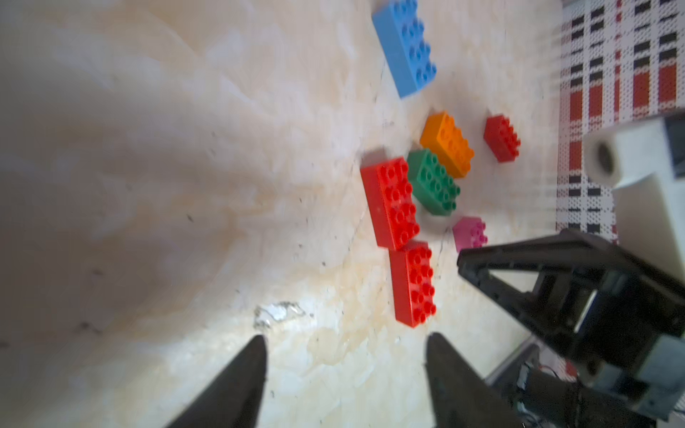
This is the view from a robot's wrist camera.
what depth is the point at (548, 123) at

515 millimetres.

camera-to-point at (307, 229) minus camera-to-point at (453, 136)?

-76 millimetres.

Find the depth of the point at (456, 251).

281 millimetres.

